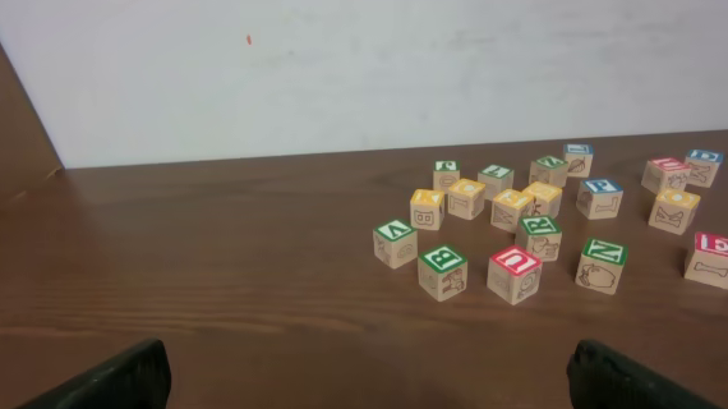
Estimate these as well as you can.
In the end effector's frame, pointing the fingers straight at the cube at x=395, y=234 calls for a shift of 1.0 in to the right and 4.2 in down.
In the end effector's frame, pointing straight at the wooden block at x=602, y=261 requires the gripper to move down.
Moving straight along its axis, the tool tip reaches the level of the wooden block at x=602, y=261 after 7.9 in.
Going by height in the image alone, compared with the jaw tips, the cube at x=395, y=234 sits higher.
